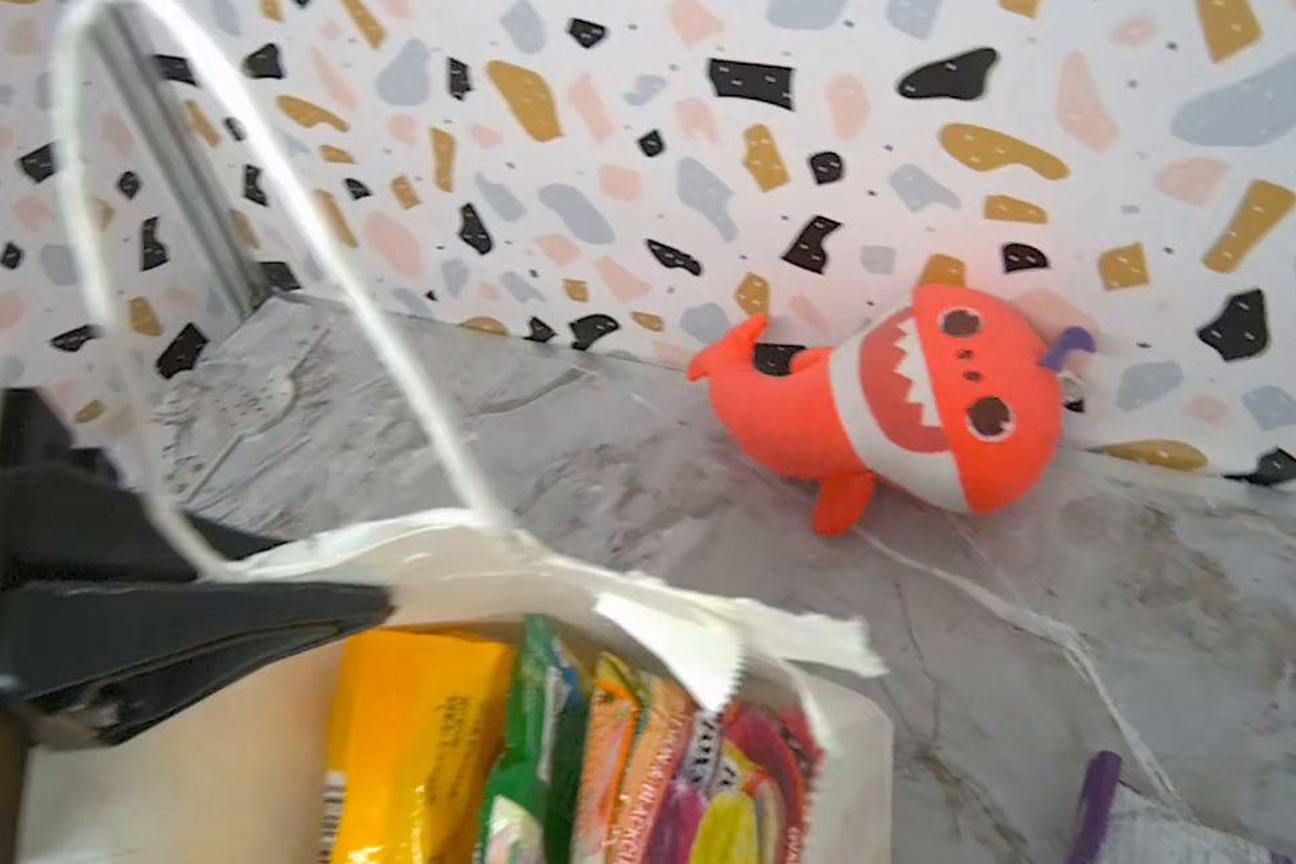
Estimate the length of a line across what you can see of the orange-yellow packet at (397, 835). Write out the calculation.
True span ≈ 5.0 cm
Edges: (324, 825), (472, 847)
Apparent span = √((472 − 324)² + (847 − 825)²) = 150 px
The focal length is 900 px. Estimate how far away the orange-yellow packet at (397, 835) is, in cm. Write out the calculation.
Depth = focal length × true span ÷ apparent span = 900 × 5.0 ÷ 150 = 30.0 cm
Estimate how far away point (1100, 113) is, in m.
0.447
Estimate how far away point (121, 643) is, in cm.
18.5
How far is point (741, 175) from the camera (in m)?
0.566
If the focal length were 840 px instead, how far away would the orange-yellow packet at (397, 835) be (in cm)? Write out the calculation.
Depth = focal length × true span ÷ apparent span = 840 × 5.0 ÷ 150 = 28.0 cm
